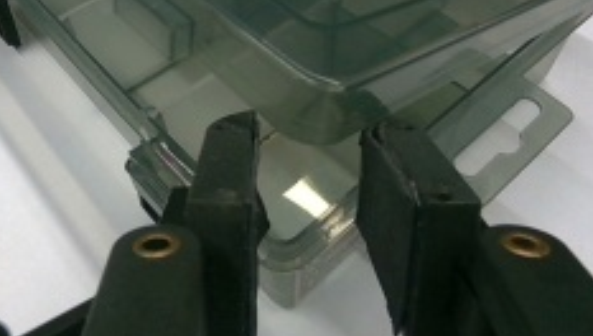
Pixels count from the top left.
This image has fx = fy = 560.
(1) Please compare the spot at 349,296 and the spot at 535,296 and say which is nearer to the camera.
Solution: I'd say the spot at 535,296.
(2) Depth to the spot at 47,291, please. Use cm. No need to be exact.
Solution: 15 cm, roughly.
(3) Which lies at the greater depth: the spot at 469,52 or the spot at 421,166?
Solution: The spot at 469,52, it's more distant.
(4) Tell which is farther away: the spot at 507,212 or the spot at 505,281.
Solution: The spot at 507,212 is further away.
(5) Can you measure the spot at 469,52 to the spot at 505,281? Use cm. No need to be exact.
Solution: The distance is about 6 cm.
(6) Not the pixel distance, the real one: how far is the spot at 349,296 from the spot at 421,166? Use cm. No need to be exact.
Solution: Estimated: 8 cm.
